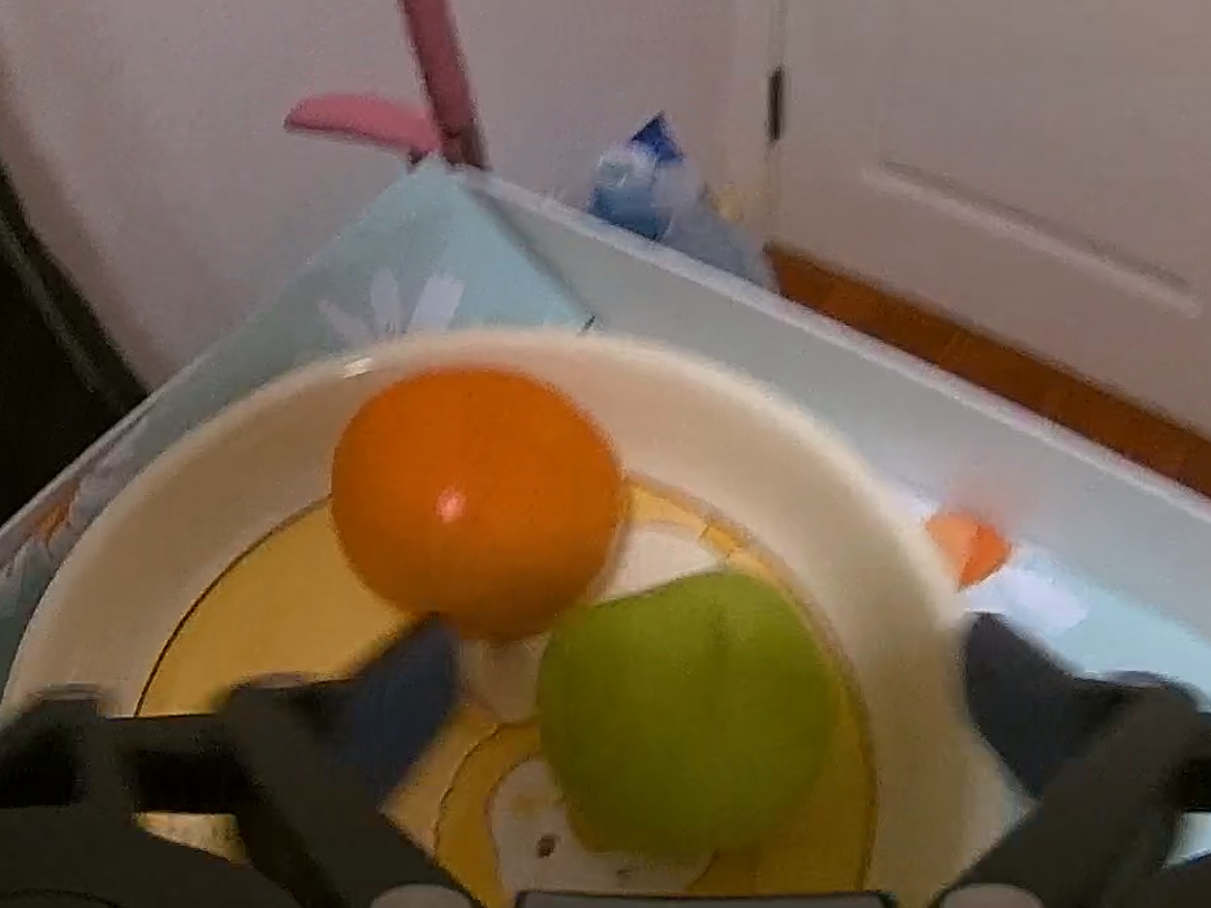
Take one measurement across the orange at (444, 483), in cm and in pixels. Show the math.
Real size ≈ 5.8 cm
Edges: (340, 437), (609, 556)
Apparent size = √((609 − 340)² + (556 − 437)²) = 294 px
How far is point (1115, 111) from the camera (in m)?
1.00
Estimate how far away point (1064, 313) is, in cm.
122.6
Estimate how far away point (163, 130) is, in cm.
61.9
